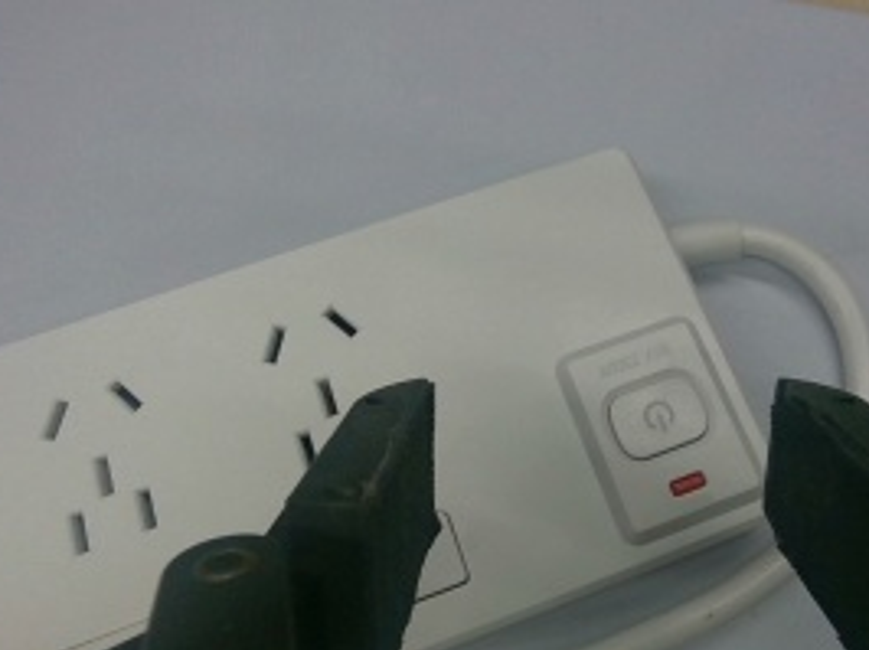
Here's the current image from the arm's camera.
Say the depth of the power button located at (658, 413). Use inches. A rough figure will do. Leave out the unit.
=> 5
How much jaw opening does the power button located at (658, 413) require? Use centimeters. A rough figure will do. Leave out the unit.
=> 2
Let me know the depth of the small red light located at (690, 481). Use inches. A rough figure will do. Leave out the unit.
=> 5
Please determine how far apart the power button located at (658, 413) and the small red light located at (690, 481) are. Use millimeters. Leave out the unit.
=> 14
